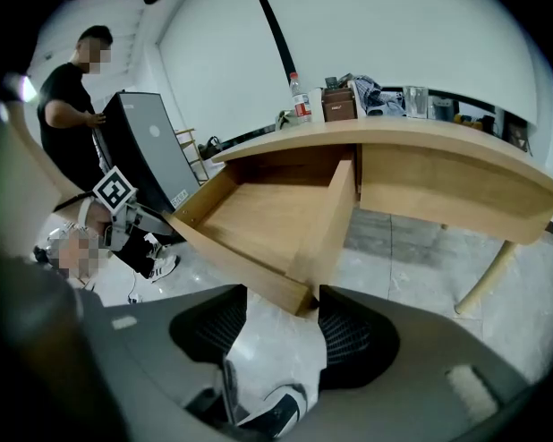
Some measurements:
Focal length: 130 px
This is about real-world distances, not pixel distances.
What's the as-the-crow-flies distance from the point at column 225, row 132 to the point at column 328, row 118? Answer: 54.3 inches.
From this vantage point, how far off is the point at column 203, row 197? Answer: 13.2 inches.
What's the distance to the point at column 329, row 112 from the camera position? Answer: 12.7 inches.
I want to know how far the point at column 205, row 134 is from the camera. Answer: 57.4 inches.
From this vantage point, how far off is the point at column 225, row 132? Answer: 50.9 inches.
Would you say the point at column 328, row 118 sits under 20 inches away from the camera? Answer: Yes.
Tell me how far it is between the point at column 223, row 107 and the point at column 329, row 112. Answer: 51.6 inches.
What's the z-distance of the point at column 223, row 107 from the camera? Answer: 42.2 inches.
